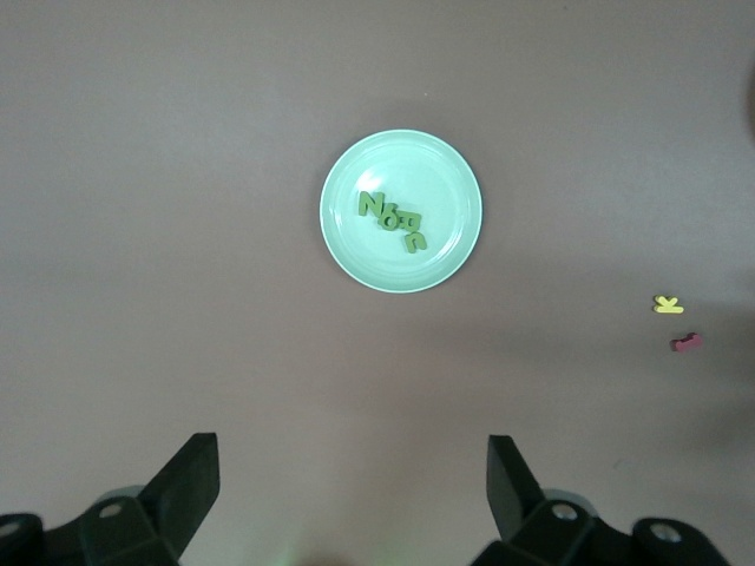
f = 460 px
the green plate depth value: 57.2 cm
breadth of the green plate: 19.9 cm
